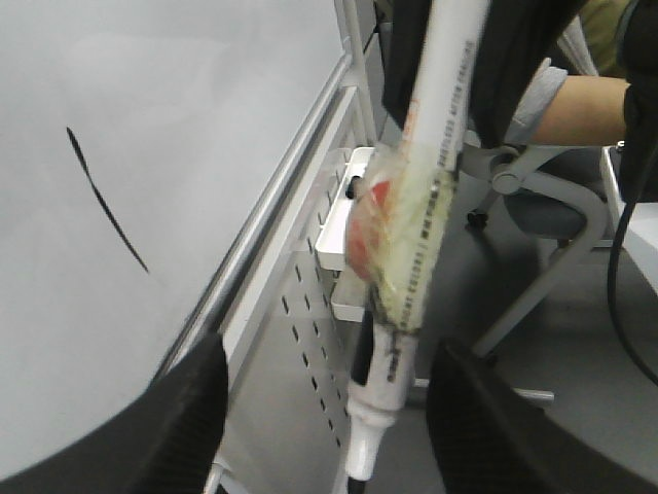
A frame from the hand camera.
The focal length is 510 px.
Prompt: In three-dimensional space, how far apart are the spot @ (546,211) and the point at (46,460)? (in inches) No need to be exact.
Response: About 36 inches.

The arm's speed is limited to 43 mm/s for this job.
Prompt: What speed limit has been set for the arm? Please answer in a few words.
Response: 43 mm/s

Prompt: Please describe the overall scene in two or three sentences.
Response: A white, pen-like object with a reddish patch is held in the foreground, with dark, blurred gripper parts at the edges of the view. To the left is a pale, flat surface bearing a single thin black line and bordered by a rail. In the background are a grey floor, a curved grey furniture base and part of a person's arm.

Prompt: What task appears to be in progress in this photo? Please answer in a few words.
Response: Apparently drawing or marking a surface

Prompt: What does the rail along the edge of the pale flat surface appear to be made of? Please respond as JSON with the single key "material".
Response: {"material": "metal"}

